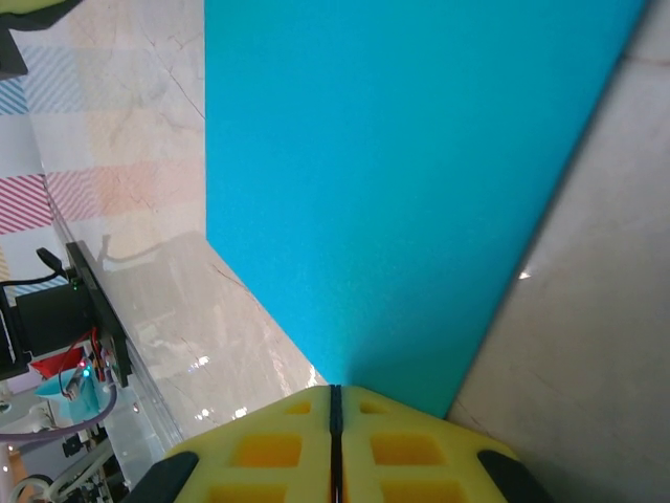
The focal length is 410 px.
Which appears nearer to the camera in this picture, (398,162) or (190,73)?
(398,162)

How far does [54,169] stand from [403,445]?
51.2 cm

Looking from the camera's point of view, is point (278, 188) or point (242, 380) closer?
point (278, 188)

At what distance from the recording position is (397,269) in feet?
0.240

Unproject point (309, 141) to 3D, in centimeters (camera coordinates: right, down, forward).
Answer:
(-0.4, -2.3, 8.4)

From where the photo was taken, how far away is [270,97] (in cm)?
9.1

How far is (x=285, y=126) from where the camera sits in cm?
9.0

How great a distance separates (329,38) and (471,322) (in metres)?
0.054

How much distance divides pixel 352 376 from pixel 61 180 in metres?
0.461

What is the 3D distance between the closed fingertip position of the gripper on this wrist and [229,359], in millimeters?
76

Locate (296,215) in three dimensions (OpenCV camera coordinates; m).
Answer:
(-0.008, -0.009, 0.095)

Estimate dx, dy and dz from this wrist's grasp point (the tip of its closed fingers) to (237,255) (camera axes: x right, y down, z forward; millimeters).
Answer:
(-30, -34, 33)

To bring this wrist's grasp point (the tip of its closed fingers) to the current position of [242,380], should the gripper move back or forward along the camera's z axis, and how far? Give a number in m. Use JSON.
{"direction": "forward", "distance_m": 0.059}

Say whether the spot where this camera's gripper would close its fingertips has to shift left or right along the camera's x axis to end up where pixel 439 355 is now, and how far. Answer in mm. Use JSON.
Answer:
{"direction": "right", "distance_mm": 17}

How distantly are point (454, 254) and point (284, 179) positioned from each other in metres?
0.047

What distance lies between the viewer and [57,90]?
1.034 feet

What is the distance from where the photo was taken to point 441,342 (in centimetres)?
6.9

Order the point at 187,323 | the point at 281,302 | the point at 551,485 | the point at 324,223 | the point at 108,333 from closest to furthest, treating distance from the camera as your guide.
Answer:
the point at 551,485 < the point at 324,223 < the point at 281,302 < the point at 187,323 < the point at 108,333

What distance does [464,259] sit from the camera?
0.203 ft

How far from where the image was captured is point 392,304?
3.01 inches

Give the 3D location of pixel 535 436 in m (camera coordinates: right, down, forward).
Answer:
(0.030, 0.027, 0.060)

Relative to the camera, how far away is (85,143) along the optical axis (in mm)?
276

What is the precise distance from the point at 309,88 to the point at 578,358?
2.53 inches

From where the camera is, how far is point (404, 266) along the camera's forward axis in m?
0.072

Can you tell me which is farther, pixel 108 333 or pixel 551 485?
pixel 108 333

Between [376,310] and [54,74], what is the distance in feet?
1.129

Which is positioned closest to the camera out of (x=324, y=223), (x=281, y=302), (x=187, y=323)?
(x=324, y=223)
